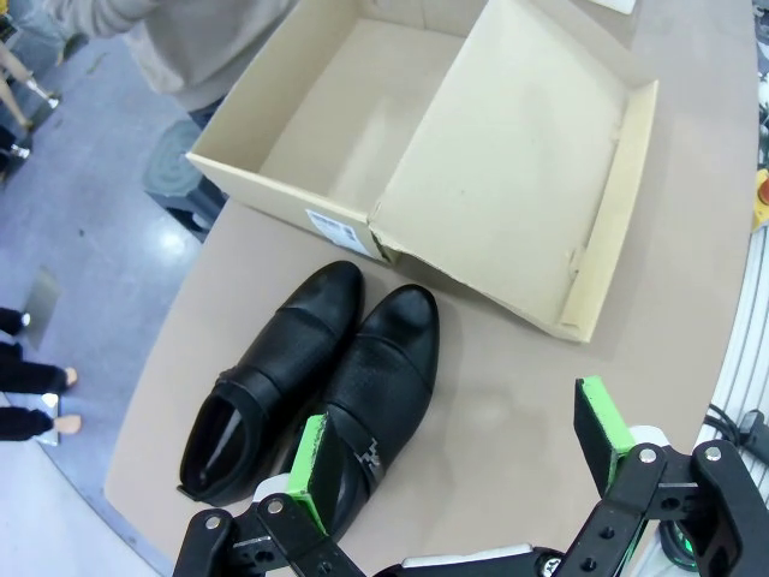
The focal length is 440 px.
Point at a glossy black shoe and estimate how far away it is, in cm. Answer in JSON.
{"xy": [260, 396], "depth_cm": 35.1}
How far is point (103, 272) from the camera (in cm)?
170.5
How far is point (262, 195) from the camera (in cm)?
41.2
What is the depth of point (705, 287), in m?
0.385
